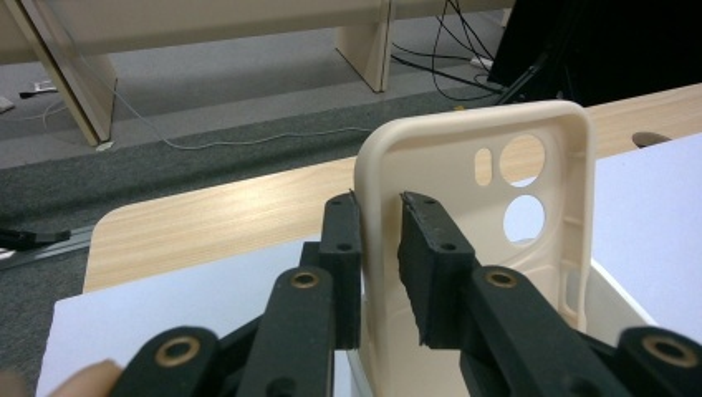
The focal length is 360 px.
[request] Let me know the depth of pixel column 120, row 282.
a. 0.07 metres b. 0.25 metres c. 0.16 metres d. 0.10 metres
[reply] b
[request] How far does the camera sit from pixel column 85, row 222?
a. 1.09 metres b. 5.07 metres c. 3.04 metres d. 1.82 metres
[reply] a
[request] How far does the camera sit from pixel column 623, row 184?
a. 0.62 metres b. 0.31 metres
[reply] b
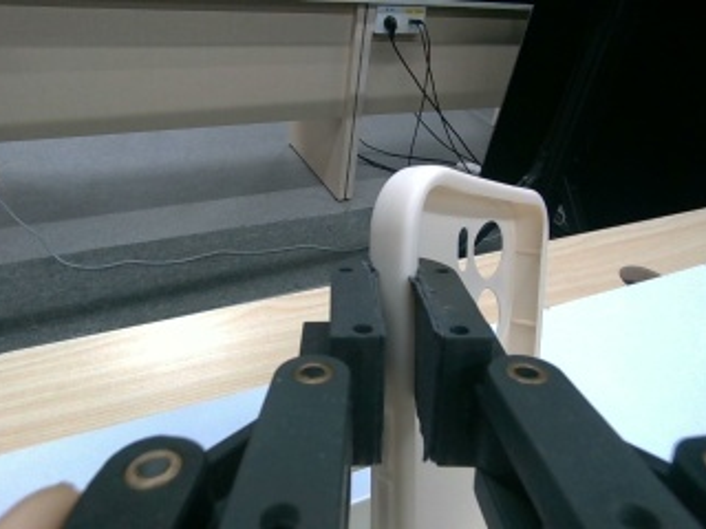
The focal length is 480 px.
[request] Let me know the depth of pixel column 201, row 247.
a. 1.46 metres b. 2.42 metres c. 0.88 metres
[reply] a
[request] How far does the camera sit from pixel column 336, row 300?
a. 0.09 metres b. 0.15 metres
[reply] a
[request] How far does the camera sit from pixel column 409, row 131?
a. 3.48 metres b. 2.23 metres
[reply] b
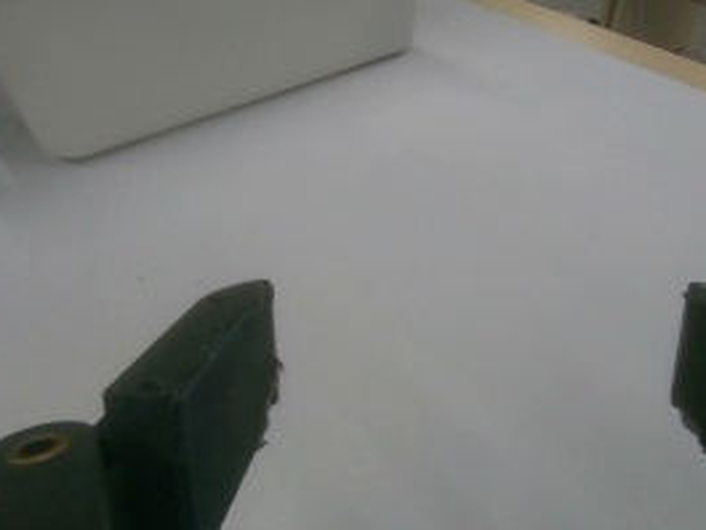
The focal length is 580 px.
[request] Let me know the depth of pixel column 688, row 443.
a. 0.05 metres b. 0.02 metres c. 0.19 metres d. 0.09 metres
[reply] c
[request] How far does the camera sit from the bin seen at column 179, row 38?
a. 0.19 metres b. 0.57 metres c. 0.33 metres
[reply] c
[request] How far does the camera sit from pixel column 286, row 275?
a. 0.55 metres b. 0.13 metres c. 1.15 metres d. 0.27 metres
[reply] d
